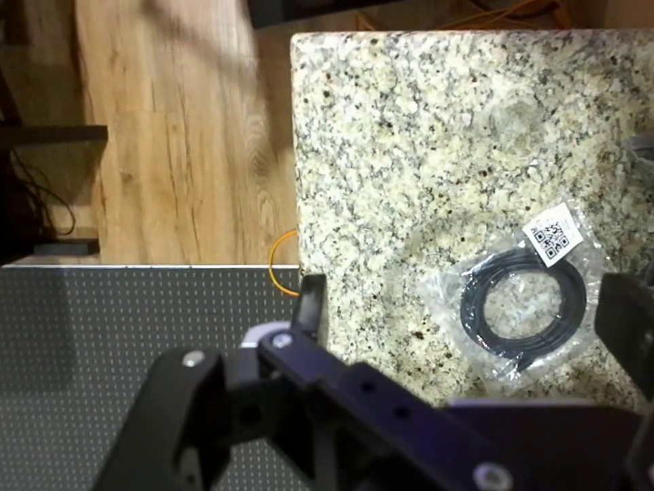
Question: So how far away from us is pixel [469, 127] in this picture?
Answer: 0.50 m

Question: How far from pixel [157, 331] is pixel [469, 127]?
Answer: 1.23 m

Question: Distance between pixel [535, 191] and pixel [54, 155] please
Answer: 1.40 m

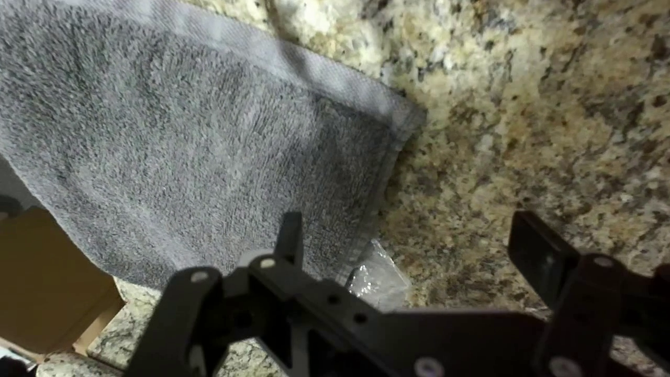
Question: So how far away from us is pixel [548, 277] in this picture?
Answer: 0.13 m

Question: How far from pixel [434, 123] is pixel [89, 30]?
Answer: 0.21 m

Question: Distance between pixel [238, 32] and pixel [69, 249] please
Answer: 2.13 m

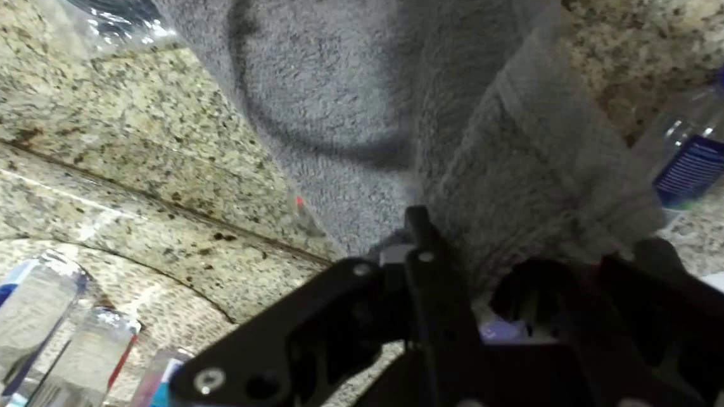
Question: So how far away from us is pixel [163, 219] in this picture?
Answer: 0.46 m

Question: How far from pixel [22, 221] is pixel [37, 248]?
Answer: 0.04 m

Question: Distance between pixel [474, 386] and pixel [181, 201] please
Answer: 0.47 m

